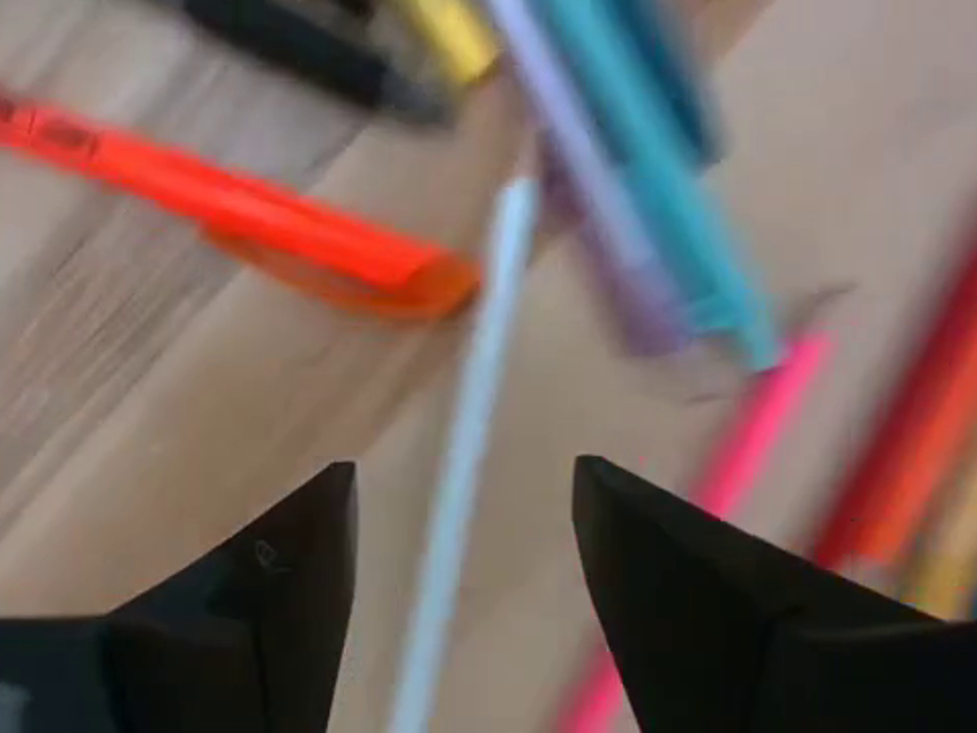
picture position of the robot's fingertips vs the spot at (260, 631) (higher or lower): higher
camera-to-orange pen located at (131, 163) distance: 0.12 meters
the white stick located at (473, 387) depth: 0.13 meters
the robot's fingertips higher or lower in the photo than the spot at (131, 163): lower
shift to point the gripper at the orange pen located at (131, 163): left by 0.06 meters; up by 0.05 meters
